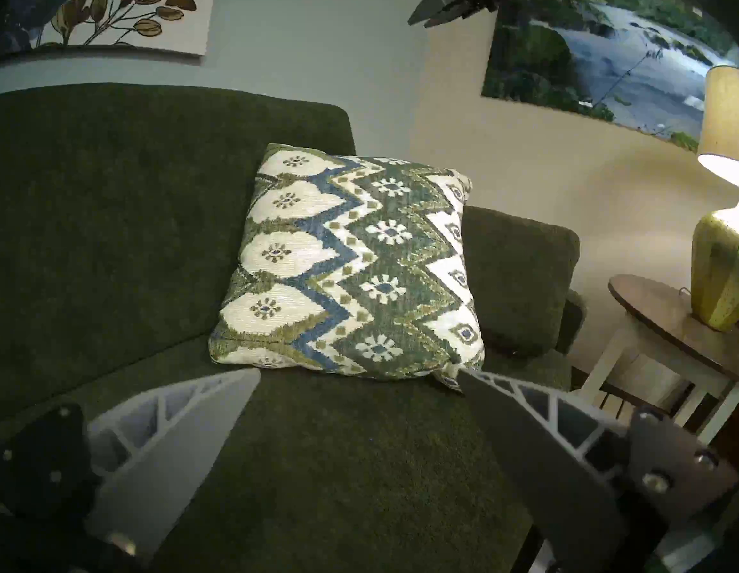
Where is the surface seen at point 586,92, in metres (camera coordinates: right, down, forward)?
(0.930, -0.828, 1.157)

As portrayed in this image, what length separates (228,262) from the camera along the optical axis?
0.532m

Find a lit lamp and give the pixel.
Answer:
[730,258]

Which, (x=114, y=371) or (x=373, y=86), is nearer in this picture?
(x=114, y=371)

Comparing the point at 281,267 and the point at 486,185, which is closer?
the point at 281,267

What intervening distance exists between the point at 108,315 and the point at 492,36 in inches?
70.56

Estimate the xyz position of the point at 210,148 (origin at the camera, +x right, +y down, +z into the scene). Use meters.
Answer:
(-0.272, -0.238, 0.499)

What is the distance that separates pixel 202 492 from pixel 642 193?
1.694 metres

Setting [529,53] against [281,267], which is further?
[529,53]

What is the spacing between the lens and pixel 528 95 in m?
1.304

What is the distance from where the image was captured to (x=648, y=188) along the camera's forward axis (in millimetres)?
1128

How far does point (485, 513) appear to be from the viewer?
0.324 metres

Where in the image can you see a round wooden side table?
(680,324)

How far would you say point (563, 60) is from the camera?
1162 mm

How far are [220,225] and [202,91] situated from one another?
0.258 metres

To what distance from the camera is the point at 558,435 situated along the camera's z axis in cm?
6.8

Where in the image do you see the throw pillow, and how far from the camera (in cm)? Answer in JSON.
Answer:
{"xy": [349, 264], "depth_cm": 41.7}

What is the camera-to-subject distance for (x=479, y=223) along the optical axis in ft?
2.125

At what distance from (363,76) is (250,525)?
1.463 meters

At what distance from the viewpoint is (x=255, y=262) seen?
0.425 metres
